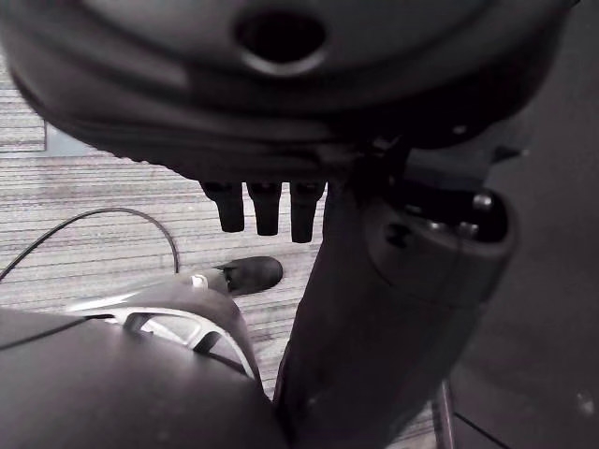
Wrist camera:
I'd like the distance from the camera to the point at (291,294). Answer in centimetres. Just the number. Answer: 61.3
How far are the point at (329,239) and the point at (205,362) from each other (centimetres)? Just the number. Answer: 5.7
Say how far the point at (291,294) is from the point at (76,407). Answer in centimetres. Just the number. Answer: 56.7
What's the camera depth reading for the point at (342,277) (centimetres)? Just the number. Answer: 6.5
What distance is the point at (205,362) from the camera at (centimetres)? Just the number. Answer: 8.9
